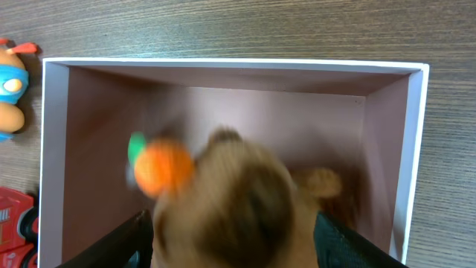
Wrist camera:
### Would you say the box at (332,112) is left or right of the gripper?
right

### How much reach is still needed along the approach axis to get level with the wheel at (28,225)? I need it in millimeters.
106

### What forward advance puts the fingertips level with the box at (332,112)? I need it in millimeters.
98

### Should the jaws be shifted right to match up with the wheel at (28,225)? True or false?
False.

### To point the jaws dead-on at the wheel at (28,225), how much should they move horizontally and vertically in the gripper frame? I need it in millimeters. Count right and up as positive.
[-208, -112]

